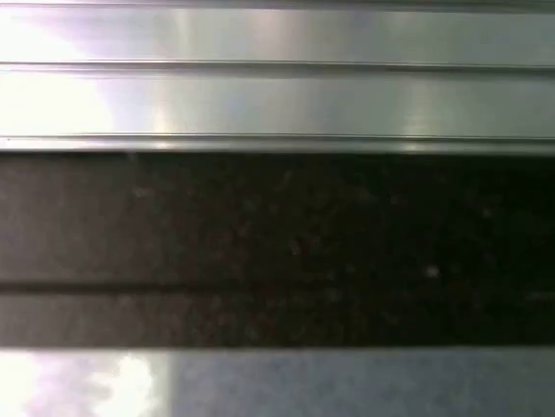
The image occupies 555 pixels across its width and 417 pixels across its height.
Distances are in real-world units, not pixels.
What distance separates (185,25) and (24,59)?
0.287 feet

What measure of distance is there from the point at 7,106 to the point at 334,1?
183mm

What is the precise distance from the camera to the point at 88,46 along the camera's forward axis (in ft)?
0.677

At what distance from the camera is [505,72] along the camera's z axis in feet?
0.680

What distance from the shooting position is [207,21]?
20.9 cm

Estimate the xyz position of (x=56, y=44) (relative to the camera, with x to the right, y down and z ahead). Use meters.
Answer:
(-0.118, -0.087, 0.206)

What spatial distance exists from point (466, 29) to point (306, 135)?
0.105m

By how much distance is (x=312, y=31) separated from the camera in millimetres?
209

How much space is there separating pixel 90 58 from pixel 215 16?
2.77 inches

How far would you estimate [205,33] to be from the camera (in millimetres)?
208

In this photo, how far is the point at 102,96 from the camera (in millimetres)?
204

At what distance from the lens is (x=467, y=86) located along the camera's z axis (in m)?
0.207

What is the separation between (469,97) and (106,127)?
193mm

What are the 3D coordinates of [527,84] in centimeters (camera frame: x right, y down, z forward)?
(13.3, -6.6, 20.7)

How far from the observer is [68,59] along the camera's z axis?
20.6 centimetres

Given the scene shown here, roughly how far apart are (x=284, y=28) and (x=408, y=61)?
0.068 meters

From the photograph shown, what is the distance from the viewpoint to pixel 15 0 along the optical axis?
208 mm

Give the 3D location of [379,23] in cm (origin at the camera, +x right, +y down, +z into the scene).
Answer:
(5.5, -9.9, 21.0)
